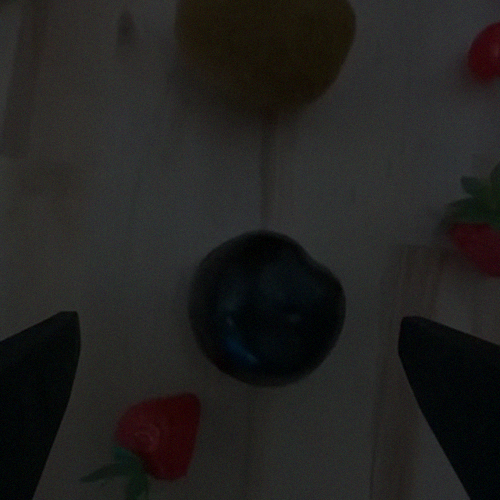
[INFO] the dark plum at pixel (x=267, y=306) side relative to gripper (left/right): right
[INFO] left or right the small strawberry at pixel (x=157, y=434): left
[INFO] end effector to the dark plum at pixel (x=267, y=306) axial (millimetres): 36
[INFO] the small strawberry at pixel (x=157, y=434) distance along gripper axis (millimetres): 32
